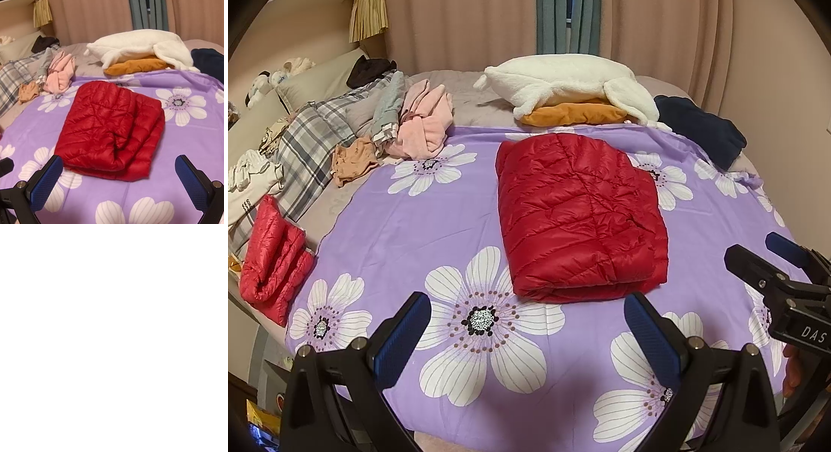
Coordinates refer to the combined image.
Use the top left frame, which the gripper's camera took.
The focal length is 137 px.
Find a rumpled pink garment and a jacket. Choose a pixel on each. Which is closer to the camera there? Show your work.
Rumpled pink garment: pixel (60, 75), depth ≈ 64.7 cm
Jacket: pixel (112, 129), depth ≈ 28.1 cm
Comparison: 28.1 < 64.7
Closer: jacket
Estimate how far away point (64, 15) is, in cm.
101.4
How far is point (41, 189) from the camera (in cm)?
7.3
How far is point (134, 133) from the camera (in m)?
0.30
